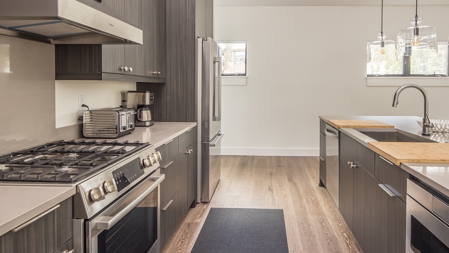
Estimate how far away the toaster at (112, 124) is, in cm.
280.7
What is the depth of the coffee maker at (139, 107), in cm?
380.9
